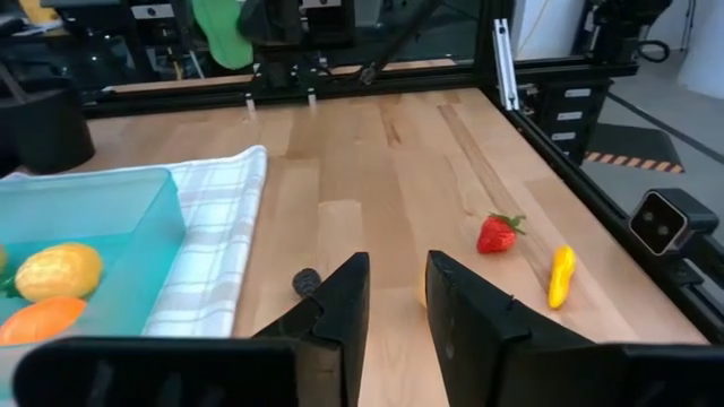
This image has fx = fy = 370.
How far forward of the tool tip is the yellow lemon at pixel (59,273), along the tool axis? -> 14.9 centimetres
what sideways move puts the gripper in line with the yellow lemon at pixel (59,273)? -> 24.7 centimetres to the left
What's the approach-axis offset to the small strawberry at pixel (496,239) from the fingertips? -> 19.5 centimetres
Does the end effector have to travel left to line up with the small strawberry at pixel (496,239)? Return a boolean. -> false
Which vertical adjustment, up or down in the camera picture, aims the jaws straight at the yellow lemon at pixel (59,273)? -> down
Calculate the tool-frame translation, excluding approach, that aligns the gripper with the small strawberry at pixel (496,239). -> 10.3 centimetres to the right / 7.9 centimetres down
